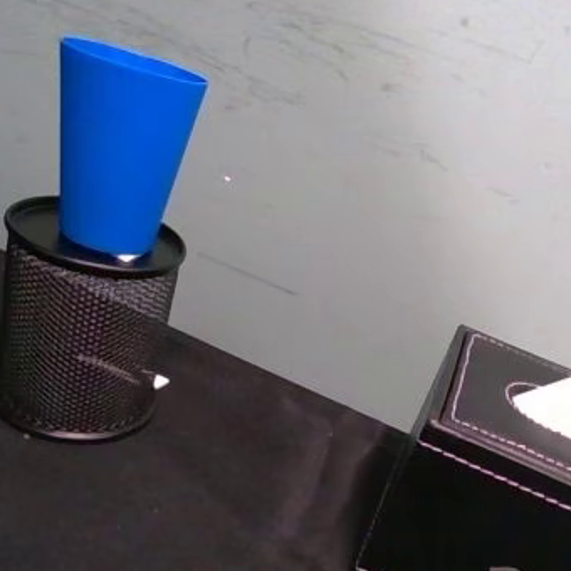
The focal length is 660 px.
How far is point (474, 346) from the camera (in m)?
0.352
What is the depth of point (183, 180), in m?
0.707
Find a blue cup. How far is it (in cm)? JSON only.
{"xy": [128, 104], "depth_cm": 26.5}
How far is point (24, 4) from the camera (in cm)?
69.5
